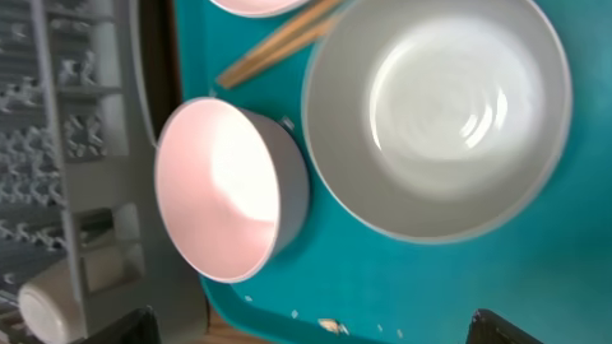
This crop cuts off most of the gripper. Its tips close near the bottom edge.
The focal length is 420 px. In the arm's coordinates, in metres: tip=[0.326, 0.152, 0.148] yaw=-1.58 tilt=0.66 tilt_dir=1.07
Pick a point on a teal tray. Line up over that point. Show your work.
Teal tray: pixel (579, 270)
Spot straight below the gripper: (449, 232)
Error right in the picture ~ 0.048 m
Error up in the picture ~ -0.022 m
Picture right, in the arm's axes = (cos(yaw), sin(yaw)) = (cos(-1.58), sin(-1.58)) = (-0.009, -1.000)
Picture up, in the arm's axes = (-sin(yaw), cos(yaw)) = (1.000, -0.009)
Move = error right * picture right + error up * picture up = 0.048 * (-0.009, -1.000) + (-0.022) * (1.000, -0.009) = (-0.022, -0.048) m
New position = tip + move = (0.326, 0.152) + (-0.022, -0.048) = (0.304, 0.104) m
Distance to move = sqrt((-0.022)**2 + (-0.048)**2) = 0.053 m
Lined up already (within 0.02 m)? 0.053 >= 0.02, so no
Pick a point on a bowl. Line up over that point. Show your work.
Bowl: pixel (437, 91)
Spot straight below the gripper: (449, 232)
Error right in the picture ~ -0.022 m
Error up in the picture ~ 0.065 m
Picture right, in the arm's axes = (cos(yaw), sin(yaw)) = (cos(-1.58), sin(-1.58)) = (-0.009, -1.000)
Picture up, in the arm's axes = (-sin(yaw), cos(yaw)) = (1.000, -0.009)
Move = error right * picture right + error up * picture up = -0.022 * (-0.009, -1.000) + 0.065 * (1.000, -0.009) = (0.065, 0.021) m
New position = tip + move = (0.326, 0.152) + (0.065, 0.021) = (0.391, 0.173) m
Distance to move = sqrt(0.065**2 + 0.021**2) = 0.068 m
Lined up already (within 0.02 m)? 0.068 >= 0.02, so no
